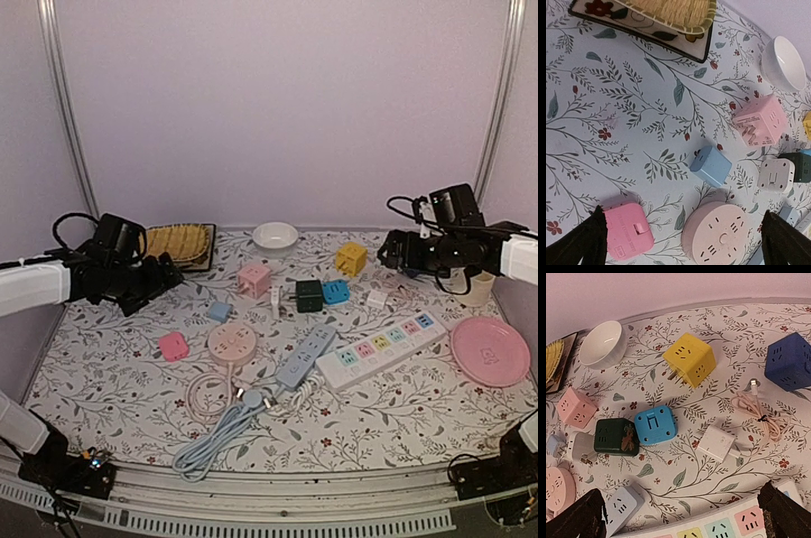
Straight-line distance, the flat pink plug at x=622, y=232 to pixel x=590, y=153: 9 cm.
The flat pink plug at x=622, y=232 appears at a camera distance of 18 cm.
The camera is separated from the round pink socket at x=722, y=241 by 22 cm.
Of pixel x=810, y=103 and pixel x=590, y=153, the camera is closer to pixel x=590, y=153.
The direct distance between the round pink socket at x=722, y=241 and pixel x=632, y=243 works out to 12 cm.
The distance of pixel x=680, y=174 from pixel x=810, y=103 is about 46 cm.
